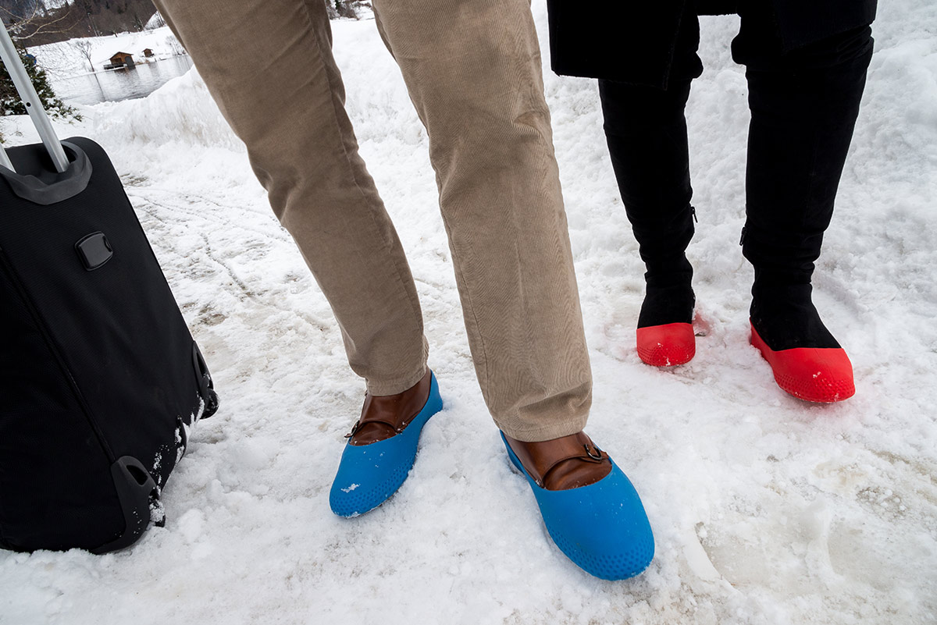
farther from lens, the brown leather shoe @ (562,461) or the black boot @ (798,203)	The black boot
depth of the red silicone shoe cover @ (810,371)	76.2 cm
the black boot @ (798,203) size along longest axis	42.7 cm
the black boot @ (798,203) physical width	10.4 cm
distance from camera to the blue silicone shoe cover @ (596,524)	61.7 cm
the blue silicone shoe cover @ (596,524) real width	9.8 cm
